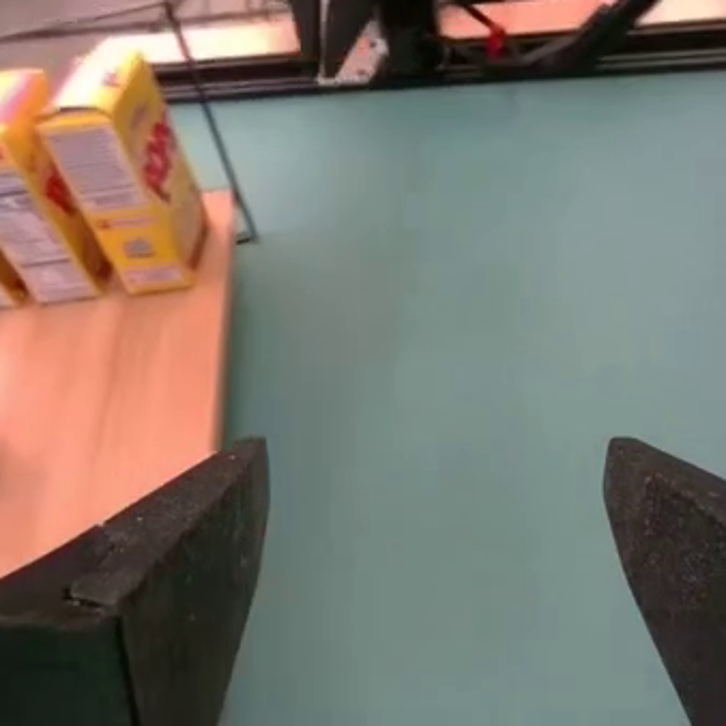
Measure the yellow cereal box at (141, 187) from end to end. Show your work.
Real size ~ 13.4 cm
Opposite edges: (76, 66), (192, 282)
Size in pixels = sqrt((192 - 76)**2 + (282 - 66)**2) = 245 px
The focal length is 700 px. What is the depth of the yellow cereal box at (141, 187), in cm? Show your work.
Depth = focal length * real size / size in pixels = 700 * 13.4 / 245 = 38.3 cm
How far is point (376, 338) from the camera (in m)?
0.44
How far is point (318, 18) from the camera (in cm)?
24.4
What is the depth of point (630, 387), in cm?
38.3
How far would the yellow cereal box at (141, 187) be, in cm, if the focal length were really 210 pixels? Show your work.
Depth = focal length * real size / size in pixels = 210 * 13.4 / 245 = 11.5 cm
